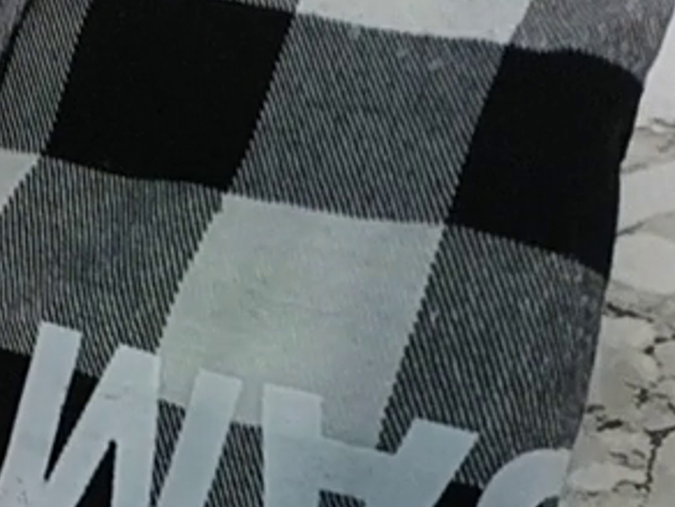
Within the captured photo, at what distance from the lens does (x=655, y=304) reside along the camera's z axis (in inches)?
6.27

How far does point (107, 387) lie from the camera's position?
0.119 m

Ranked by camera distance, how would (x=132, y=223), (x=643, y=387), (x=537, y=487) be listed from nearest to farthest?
1. (x=537, y=487)
2. (x=132, y=223)
3. (x=643, y=387)

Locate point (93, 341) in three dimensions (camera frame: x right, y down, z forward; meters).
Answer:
(-0.039, 0.014, 0.122)

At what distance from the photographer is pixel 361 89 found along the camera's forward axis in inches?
5.17

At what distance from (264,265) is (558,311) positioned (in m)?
0.045

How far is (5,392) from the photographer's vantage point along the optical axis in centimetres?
12.0

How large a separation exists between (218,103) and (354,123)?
0.93 inches

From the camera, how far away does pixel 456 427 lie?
10.9cm

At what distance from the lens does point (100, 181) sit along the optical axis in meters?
0.132

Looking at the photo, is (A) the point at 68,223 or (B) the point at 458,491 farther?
(A) the point at 68,223

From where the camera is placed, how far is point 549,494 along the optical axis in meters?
0.106

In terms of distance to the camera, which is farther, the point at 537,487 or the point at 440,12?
the point at 440,12

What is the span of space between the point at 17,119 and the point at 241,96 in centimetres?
4.2

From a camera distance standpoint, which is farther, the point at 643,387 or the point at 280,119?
the point at 643,387

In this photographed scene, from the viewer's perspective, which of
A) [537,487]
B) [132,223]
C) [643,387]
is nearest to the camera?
[537,487]

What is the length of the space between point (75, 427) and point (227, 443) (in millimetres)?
25

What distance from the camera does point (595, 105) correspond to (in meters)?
0.125

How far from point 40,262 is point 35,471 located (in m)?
0.035

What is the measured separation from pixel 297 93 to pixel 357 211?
0.080 ft

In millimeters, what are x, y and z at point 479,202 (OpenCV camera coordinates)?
(22, -8, 121)

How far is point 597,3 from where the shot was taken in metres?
0.133

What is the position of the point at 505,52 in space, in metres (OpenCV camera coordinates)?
(0.028, -0.034, 0.130)
